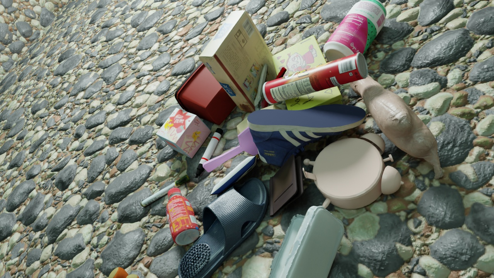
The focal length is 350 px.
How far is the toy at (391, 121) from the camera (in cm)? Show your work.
Endpoints: (357, 80), (442, 176)
Physical size: about 25.0 cm
Apparent size = sqrt((442 - 357)^2 + (176 - 80)^2) = 128 px
Depth = focal length * physical size / apparent size = 350 * 25.0 / 128 = 68.4 cm
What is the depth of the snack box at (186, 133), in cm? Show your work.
Endpoints: (167, 119), (202, 145)
Physical size: about 11.7 cm
Apparent size = sqrt((202 - 167)^2 + (145 - 119)^2) = 44 px
Depth = focal length * physical size / apparent size = 350 * 11.7 / 44 = 93.1 cm
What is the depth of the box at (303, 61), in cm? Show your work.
Endpoints: (309, 36), (340, 103)
Physical size: about 17.5 cm
Apparent size = sqrt((340 - 309)^2 + (103 - 36)^2) = 74 px
Depth = focal length * physical size / apparent size = 350 * 17.5 / 74 = 82.8 cm
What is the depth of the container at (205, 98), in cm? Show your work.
Endpoints: (186, 79), (225, 118)
Physical size: about 15.6 cm
Apparent size = sqrt((225 - 186)^2 + (118 - 79)^2) = 55 px
Depth = focal length * physical size / apparent size = 350 * 15.6 / 55 = 99.3 cm
